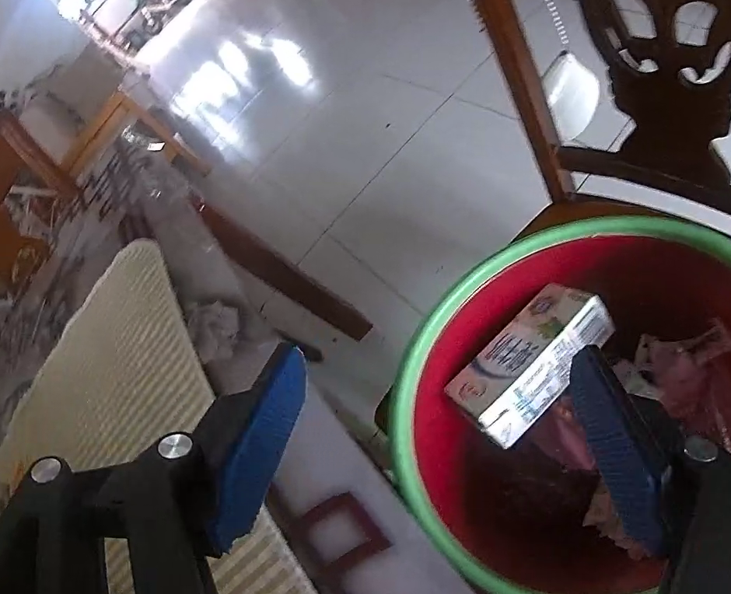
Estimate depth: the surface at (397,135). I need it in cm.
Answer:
149.9 cm
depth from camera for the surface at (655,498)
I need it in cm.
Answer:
6.0 cm
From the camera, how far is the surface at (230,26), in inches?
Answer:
125.8 in
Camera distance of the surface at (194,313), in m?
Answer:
0.336 m
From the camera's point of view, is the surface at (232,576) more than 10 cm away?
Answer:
yep
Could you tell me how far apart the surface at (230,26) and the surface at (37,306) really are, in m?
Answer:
3.387 m
